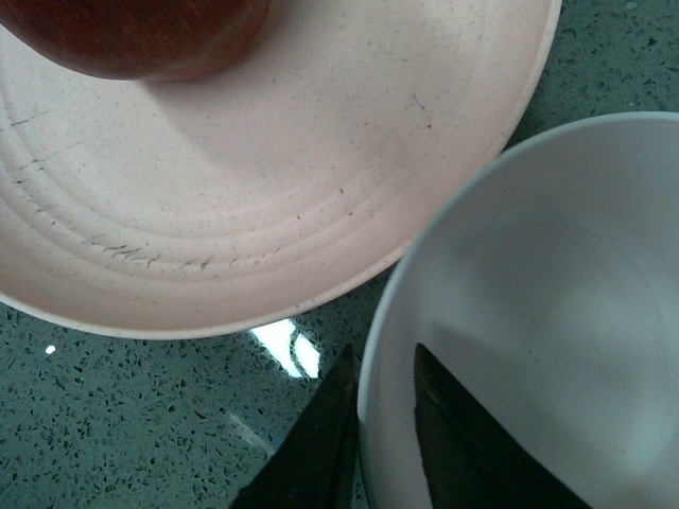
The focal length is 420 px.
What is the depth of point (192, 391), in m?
0.15
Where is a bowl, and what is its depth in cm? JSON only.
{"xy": [538, 285], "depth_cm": 13.2}
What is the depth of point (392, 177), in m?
0.14
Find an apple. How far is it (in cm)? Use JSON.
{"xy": [117, 39], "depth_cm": 9.7}
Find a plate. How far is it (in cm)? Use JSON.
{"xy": [220, 204], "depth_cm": 14.6}
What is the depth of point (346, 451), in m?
0.08
